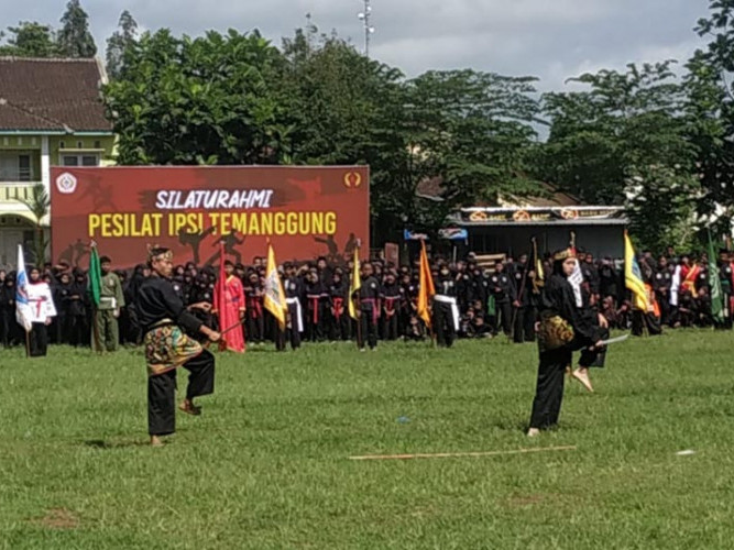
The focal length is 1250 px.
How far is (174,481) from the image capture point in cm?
1001

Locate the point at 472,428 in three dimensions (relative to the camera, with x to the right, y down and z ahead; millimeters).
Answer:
(1080, 1570, 12814)

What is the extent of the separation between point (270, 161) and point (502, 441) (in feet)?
93.8

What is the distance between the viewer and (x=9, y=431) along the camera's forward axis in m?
13.3

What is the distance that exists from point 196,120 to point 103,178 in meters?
11.4

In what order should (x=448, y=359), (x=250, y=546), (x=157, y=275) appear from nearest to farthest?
(x=250, y=546) → (x=157, y=275) → (x=448, y=359)

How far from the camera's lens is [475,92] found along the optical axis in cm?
3860

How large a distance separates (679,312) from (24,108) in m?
31.9

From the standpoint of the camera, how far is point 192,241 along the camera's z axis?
1080 inches

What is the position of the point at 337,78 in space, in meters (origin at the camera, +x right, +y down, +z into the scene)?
(-1.10, -7.30, 46.59)

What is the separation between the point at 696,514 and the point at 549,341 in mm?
3852

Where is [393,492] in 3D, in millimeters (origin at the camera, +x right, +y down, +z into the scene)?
(198, 1627, 9383)

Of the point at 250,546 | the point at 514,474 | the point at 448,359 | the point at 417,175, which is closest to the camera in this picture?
the point at 250,546

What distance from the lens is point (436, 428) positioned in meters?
12.9

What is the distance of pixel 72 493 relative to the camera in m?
9.64

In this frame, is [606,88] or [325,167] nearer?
[325,167]

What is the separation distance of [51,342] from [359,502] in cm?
1901

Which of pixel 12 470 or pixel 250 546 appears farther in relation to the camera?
pixel 12 470

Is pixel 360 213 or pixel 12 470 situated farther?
pixel 360 213

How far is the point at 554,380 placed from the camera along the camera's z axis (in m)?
12.3

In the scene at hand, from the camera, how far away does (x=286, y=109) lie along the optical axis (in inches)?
1588

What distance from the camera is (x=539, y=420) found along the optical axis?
12237 mm

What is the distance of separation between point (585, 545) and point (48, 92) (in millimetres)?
49042
